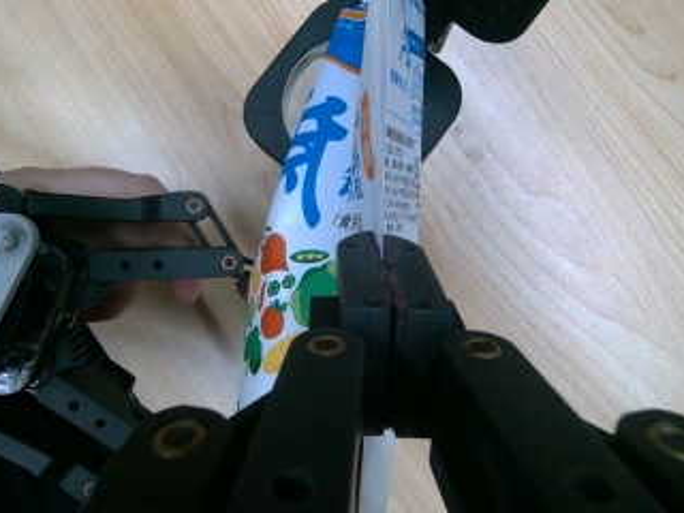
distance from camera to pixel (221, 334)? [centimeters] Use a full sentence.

Pixel (221, 334) appears at a camera distance of 26.9 cm.

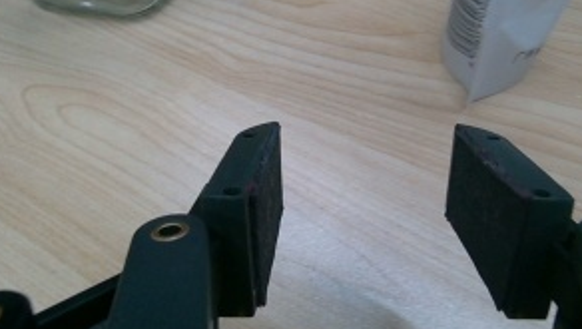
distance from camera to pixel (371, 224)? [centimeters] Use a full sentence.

Pixel (371, 224) appears at a camera distance of 14.6 cm.

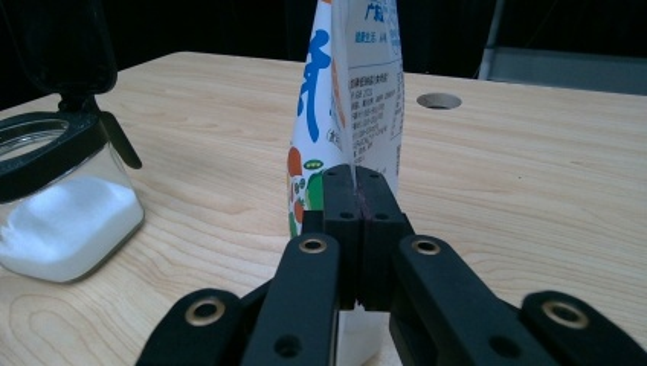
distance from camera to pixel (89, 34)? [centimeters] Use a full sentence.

Pixel (89, 34) appears at a camera distance of 20.0 cm.

